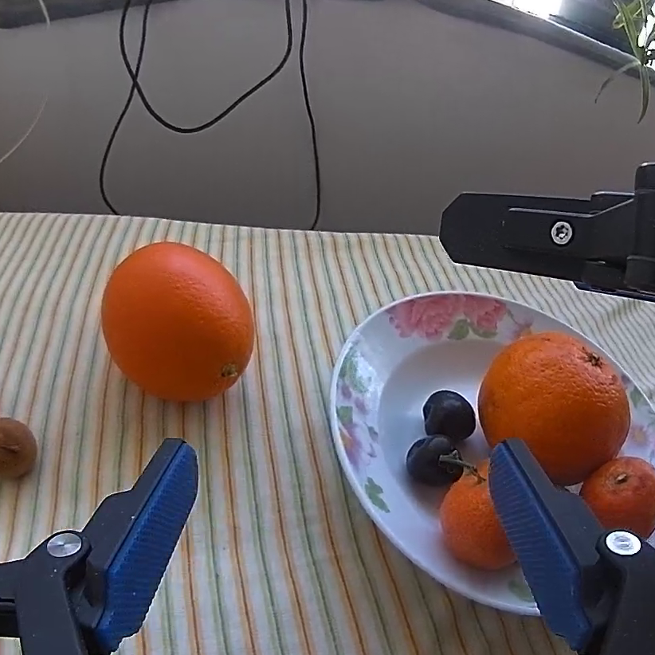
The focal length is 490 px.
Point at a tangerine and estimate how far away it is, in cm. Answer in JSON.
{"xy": [178, 323], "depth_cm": 18.0}
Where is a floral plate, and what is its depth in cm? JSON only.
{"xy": [421, 345], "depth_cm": 24.4}
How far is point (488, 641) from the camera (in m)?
0.148
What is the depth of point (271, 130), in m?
0.469
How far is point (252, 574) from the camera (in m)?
0.158
